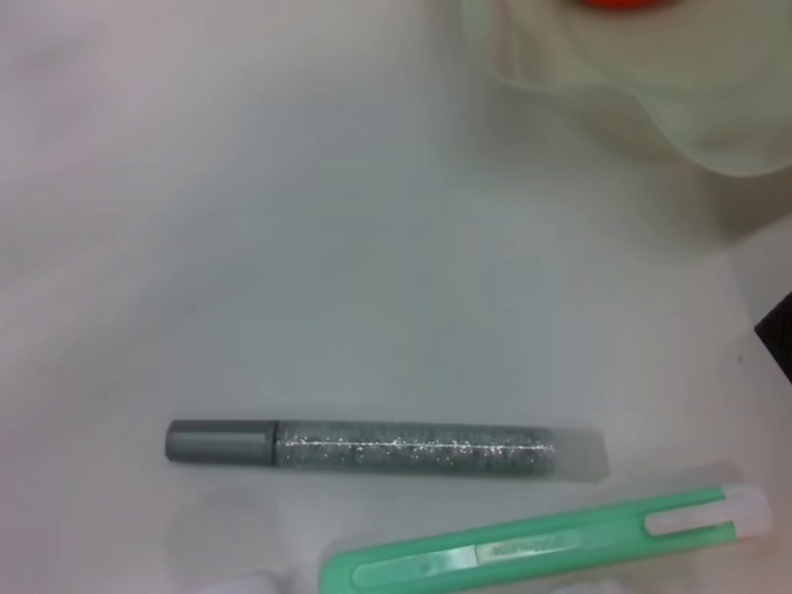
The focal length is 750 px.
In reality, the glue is 15mm wide.
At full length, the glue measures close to 132mm.
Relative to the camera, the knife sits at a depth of 210mm.
